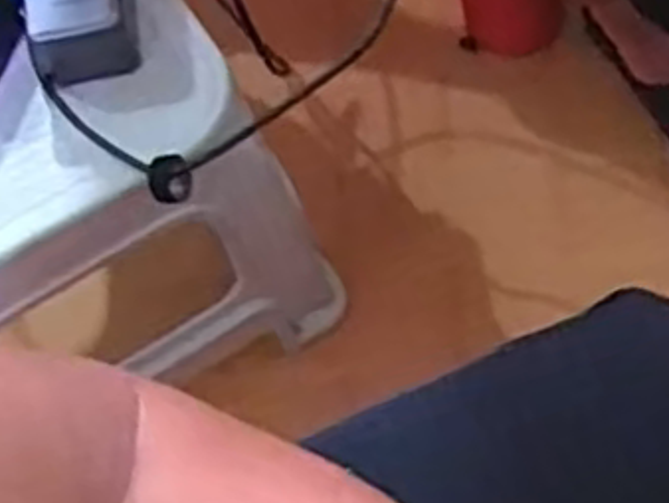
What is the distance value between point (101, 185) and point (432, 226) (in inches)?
14.22

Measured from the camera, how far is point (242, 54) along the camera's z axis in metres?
1.095

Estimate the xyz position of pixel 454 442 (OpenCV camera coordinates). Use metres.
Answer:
(0.043, 0.068, 0.468)

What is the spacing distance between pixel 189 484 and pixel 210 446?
0.015 meters

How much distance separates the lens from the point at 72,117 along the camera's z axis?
0.760 metres

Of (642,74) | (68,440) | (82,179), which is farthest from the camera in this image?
(642,74)

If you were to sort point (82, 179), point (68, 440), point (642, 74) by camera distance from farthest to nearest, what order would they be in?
point (642, 74) > point (82, 179) > point (68, 440)

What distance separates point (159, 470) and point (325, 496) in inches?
1.78

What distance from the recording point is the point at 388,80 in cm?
107.3

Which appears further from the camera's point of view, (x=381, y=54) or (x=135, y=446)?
(x=381, y=54)

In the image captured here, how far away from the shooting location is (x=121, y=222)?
73.6cm

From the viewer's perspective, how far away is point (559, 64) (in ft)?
3.462

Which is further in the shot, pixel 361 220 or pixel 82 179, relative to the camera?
pixel 361 220

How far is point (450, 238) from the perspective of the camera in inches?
40.02

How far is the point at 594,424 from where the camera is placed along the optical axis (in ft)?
1.523

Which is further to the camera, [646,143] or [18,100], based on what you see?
[646,143]

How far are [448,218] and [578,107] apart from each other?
140mm

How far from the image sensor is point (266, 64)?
1107 mm

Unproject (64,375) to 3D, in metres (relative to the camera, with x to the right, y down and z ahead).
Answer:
(-0.075, 0.034, 0.364)

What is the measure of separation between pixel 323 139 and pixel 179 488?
2.380 feet

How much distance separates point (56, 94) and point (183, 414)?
0.425 meters

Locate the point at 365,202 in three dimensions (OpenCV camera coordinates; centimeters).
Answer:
(2.5, -3.9, 103.7)

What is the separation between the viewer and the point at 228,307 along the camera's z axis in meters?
0.876
